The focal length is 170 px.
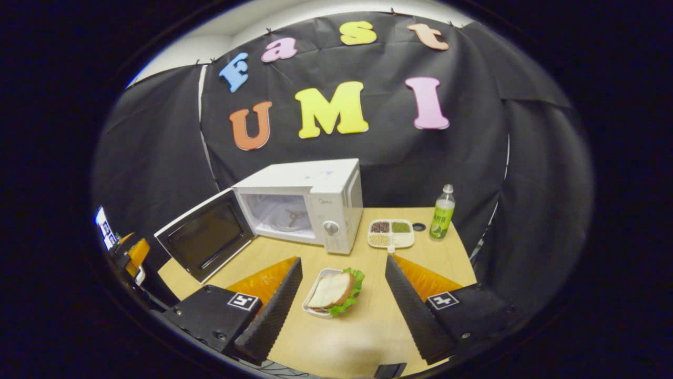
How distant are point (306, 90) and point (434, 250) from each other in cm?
96.2

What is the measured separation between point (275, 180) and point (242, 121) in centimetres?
65.0

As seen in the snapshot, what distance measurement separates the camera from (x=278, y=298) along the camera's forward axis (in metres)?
0.078

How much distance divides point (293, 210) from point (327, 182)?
0.262 meters

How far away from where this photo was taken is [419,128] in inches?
25.47

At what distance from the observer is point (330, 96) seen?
0.690m

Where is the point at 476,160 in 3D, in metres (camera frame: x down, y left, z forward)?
(-0.184, -0.671, 0.614)

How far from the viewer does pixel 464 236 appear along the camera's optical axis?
806mm

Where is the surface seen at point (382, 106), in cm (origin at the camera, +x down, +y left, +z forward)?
(-44.7, -19.2, 65.3)

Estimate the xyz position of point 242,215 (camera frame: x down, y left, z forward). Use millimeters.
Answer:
(94, 371, 556)

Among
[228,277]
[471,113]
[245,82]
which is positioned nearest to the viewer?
[228,277]

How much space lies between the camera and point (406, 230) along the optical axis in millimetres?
564

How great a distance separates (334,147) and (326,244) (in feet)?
1.715

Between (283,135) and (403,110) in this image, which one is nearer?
(403,110)

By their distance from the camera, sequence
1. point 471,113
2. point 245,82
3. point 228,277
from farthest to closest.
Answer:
point 245,82 > point 471,113 > point 228,277

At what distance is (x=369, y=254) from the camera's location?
0.493 meters

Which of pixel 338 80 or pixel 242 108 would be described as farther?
pixel 242 108

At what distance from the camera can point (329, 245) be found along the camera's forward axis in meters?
0.493

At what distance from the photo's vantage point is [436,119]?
60.1 centimetres

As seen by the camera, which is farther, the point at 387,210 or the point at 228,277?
the point at 387,210

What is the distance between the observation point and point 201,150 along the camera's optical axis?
87.0 centimetres

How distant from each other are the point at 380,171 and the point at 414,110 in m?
0.373

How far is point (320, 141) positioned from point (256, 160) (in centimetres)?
42.9
